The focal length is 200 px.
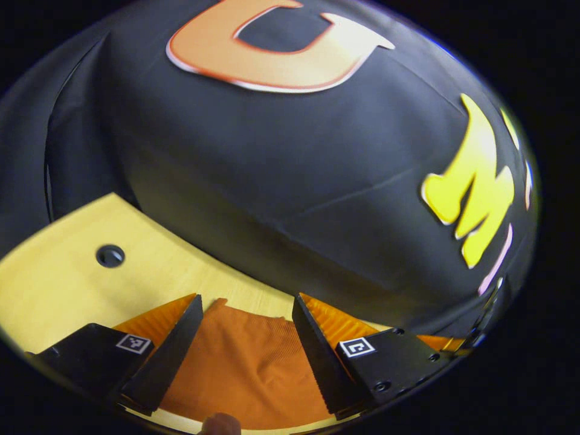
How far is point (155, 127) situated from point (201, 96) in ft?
0.247

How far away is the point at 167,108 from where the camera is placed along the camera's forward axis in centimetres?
16.1

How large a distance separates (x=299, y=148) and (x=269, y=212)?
90mm

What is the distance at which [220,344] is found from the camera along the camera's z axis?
0.204 meters

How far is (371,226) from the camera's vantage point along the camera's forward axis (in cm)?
23.1

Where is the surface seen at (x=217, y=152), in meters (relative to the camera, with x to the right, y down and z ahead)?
(-0.078, -0.083, 0.192)

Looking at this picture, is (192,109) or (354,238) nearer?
(192,109)

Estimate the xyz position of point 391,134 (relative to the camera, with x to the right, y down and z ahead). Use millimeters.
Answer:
(126, -110, 188)

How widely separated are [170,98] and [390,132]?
0.867ft

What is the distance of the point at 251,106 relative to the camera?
17.2cm

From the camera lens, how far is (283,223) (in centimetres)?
23.0

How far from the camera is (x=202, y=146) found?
0.188 m

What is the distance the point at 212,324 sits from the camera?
0.226 meters

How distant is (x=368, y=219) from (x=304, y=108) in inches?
6.38

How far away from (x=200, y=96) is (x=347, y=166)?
7.42 inches

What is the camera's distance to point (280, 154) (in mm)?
197

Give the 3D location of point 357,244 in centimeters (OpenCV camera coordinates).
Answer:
(9.0, 3.9, 24.2)

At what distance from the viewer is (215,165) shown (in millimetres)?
200

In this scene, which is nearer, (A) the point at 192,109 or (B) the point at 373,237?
(A) the point at 192,109

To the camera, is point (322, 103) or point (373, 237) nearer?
point (322, 103)

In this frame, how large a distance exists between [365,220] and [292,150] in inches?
5.03
